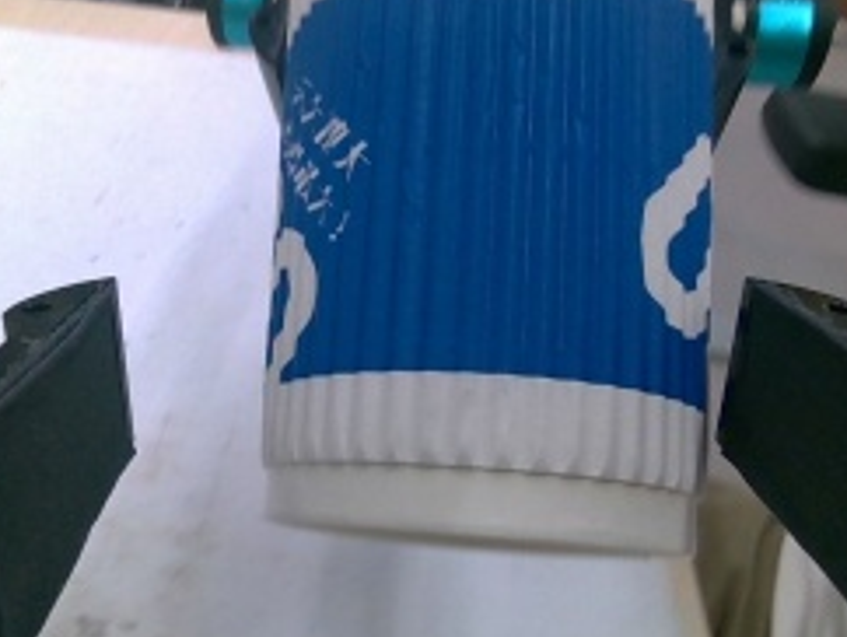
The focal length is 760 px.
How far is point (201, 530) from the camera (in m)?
0.230
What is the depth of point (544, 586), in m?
0.225
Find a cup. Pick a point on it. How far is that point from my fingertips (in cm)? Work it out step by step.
Where the fingertips would meet: pixel (422, 361), depth ≈ 11.4 cm
Cup: pixel (488, 376), depth ≈ 8.2 cm
Forward = object depth - fingertip depth = 8.2 - 11.4 = -3.2 cm
Right of the fingertips ≈ 0.4 cm
Down from the fingertips ≈ 0.0 cm
Straight-line distance = √(forward² + right² + down²) = √((-3.2)² + 0.4² + 0.0²) = 3.2 cm
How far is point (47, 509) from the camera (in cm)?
8.0
